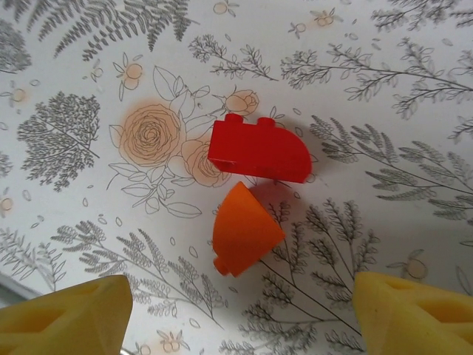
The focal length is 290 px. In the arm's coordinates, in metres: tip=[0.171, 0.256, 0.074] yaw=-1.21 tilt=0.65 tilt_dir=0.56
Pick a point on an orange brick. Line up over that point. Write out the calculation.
Orange brick: at (246, 230)
Spot straight below the gripper: (258, 267)
Offset right in the image ≈ -0.002 m
Offset up in the image ≈ 0.019 m
Image right, in the arm's axes = (cos(yaw), sin(yaw)) = (cos(-1.21), sin(-1.21)) = (0.353, -0.936)
Image up, in the arm's axes = (-sin(yaw), cos(yaw)) = (0.936, 0.353)
Move = offset right × image right + offset up × image up = -0.002 × (0.353, -0.936) + 0.019 × (0.936, 0.353) = (0.017, 0.009) m
New position = tip + move = (0.171, 0.256) + (0.017, 0.009) = (0.188, 0.265) m
Length of the move = √(0.017² + 0.009²) = 0.019 m
Lined up to begin with (within 0.02 m)? 0.019 < 0.02, so yes
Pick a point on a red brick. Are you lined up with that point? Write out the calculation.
Red brick: at (259, 151)
Spot straight below the gripper: (258, 267)
Offset right in the image ≈ 0.004 m
Offset up in the image ≈ 0.054 m
Image right, in the arm's axes = (cos(yaw), sin(yaw)) = (cos(-1.21), sin(-1.21)) = (0.353, -0.936)
Image up, in the arm's axes = (-sin(yaw), cos(yaw)) = (0.936, 0.353)
Move = offset right × image right + offset up × image up = 0.004 × (0.353, -0.936) + 0.054 × (0.936, 0.353) = (0.052, 0.015) m
New position = tip + move = (0.171, 0.256) + (0.052, 0.015) = (0.223, 0.271) m
Length of the move = √(0.052² + 0.015²) = 0.054 m
Lined up (within 0.02 m)? 0.054 ≥ 0.02, so no
